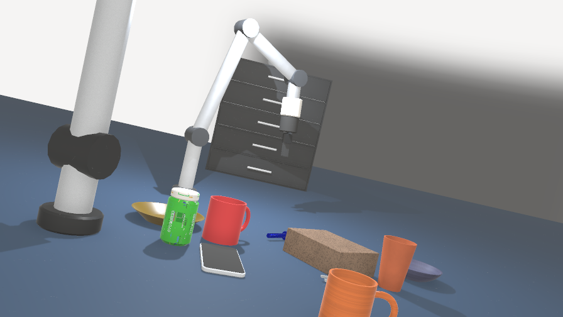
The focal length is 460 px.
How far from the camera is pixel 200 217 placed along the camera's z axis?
1115mm

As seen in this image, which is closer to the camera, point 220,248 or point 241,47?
point 220,248

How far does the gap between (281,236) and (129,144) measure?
1882 millimetres

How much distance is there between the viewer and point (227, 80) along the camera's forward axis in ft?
4.695

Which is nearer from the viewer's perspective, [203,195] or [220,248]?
[220,248]

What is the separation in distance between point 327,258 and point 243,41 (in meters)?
0.775

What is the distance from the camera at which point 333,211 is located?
6.357 ft

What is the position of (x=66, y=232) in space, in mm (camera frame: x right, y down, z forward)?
(-378, 130, 812)

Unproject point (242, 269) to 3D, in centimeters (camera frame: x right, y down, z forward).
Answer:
(-7.0, 19.9, 82.6)

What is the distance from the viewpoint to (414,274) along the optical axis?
40.89 inches

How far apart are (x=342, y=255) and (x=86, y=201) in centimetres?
50.4

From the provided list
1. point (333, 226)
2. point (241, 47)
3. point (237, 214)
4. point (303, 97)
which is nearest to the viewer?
point (237, 214)

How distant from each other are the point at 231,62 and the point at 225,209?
59.9 centimetres

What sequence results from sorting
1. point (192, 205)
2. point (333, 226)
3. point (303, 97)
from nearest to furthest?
point (192, 205) < point (333, 226) < point (303, 97)

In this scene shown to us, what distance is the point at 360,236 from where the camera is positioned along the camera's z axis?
149.7 cm

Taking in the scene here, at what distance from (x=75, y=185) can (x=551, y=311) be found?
1.082 metres

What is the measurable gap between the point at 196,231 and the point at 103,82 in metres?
0.404

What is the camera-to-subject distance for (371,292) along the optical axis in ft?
2.144

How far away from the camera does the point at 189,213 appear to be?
903mm

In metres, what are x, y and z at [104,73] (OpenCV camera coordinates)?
(-0.316, -0.151, 0.823)

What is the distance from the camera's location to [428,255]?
144.3 cm

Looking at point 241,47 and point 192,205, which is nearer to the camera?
point 192,205

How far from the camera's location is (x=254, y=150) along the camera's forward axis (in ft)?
7.926
